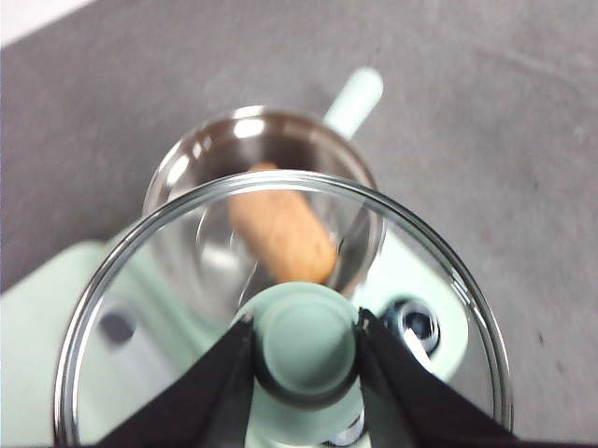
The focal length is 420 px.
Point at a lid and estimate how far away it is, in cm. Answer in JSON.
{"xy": [293, 226], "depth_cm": 27.4}
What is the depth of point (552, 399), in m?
0.38
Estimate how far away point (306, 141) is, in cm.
31.5
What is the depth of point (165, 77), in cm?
49.2
